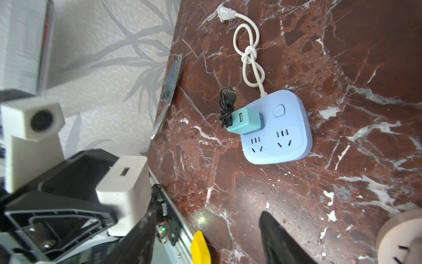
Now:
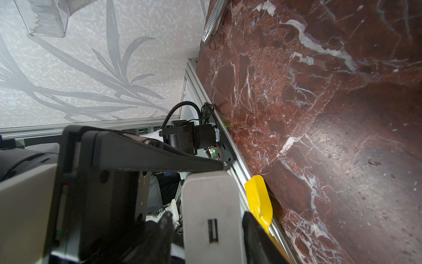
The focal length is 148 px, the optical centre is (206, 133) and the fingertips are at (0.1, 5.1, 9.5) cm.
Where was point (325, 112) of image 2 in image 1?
[218, 166]
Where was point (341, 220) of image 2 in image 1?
[243, 234]
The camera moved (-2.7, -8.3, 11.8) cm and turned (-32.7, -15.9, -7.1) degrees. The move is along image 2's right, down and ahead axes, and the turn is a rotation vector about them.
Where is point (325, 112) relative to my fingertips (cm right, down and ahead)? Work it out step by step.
In image 1: (218, 166)
Lens distortion: small
Corrected for the turn = (218, 166) rotated by (32.7, 15.9, 7.1) degrees = (265, 82)
Disparity in x = 265 - 325 = -60 px
Pixels from centre = 265 - 206 = 59 px
Depth = (focal length × move right - pixels from centre × move ahead) / disparity = (148 × (-2.7) - 59 × 11.8) / (-60) = (-399.6 - 696.2) / (-60) = -1095.8 / (-60) = 18.3 cm
Right of the camera ≈ 14.8 cm
Down from the camera ≈ -2.4 cm
From the fingertips = (right, down, depth) - fingertips = (14.8, -2.4, 18.3) - (0.1, 5.1, 9.5) = (14.7, -7.5, 8.8) cm
Would the fingertips close on that exact spot? no
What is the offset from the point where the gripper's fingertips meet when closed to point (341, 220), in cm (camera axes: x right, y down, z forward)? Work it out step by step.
In image 1: (243, 234)
Lens distortion: small
Corrected for the turn = (243, 234) rotated by (32.7, 15.9, 7.1) degrees = (273, 147)
Disparity in y = 147 - 220 = -73 px
Pixels from centre = 147 - 133 = 14 px
Depth = (focal length × move down - pixels from centre × move ahead) / disparity = (148 × (-8.3) - 14 × 11.8) / (-73) = (-1228.4 - 165.2) / (-73) = -1393.6 / (-73) = 19.1 cm
Right of the camera ≈ 17.5 cm
Down from the camera ≈ 10.5 cm
From the fingertips = (right, down, depth) - fingertips = (17.5, 10.5, 19.1) - (0.1, 5.1, 9.5) = (17.4, 5.4, 9.6) cm
Would the fingertips close on that exact spot? no
